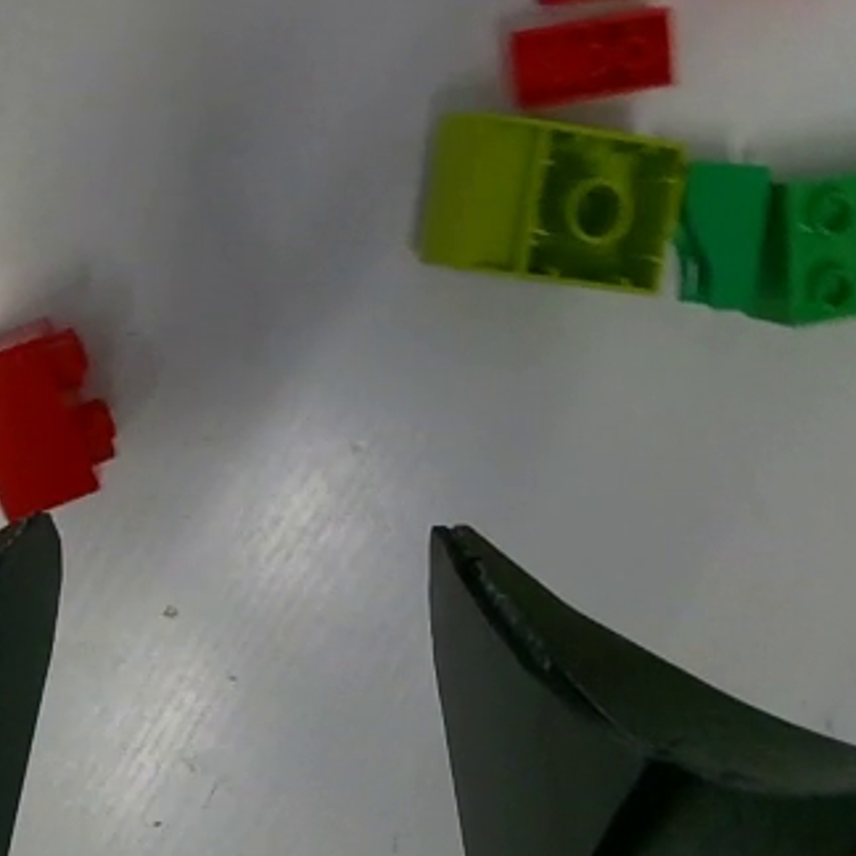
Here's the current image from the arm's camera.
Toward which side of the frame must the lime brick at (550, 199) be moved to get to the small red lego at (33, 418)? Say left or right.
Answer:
left
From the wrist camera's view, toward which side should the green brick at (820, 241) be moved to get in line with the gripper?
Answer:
left
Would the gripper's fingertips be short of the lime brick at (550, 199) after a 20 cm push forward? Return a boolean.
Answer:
false
